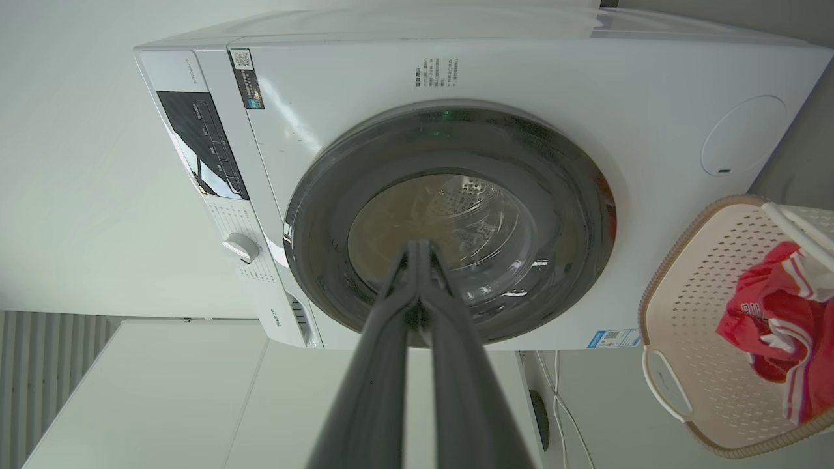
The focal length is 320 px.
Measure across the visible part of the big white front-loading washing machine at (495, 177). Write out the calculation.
Physical span ≈ 80.7 cm
Edge pixels: (191, 177), (754, 177)
Apparent span = 754 - 191 = 563 px
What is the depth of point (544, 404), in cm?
132.8
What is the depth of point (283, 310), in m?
0.629
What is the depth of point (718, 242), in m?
0.431
